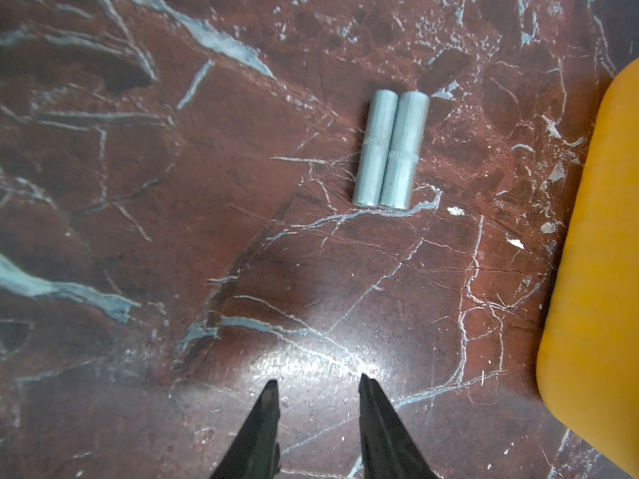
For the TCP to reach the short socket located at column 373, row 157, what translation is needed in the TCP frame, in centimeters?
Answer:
2.3 to the right; 6.5 up; 5.8 forward
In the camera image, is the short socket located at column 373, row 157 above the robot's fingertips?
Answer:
yes
